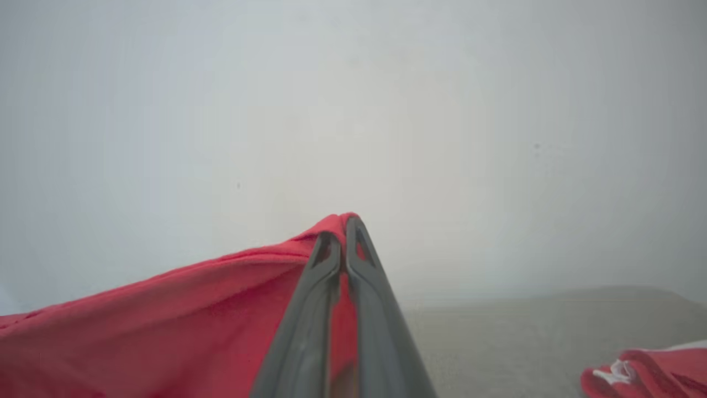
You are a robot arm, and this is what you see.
Q1. Depth to the spot at pixel 622,55, please. (in centimetres) Round it. Spell it out.
A1. forty-three centimetres

Q2. please estimate depth for the spot at pixel 168,21
(in centimetres) Round it. Spell it out.
A2. fifty-three centimetres

Q3. Which is farther away in this picture, the spot at pixel 578,132 or the spot at pixel 63,80?
A3. the spot at pixel 63,80

Q4. please estimate depth for the spot at pixel 295,78
(in centimetres) Round it. Spell it out.
A4. fifty-two centimetres

Q5. Depth to the spot at pixel 547,51, please. (in centimetres) Round it. Spell it out.
A5. forty-five centimetres

Q6. I'm wondering how far the spot at pixel 578,132 is from the spot at pixel 547,51. (in centimetres) Round it. Spell it out.
A6. fifteen centimetres

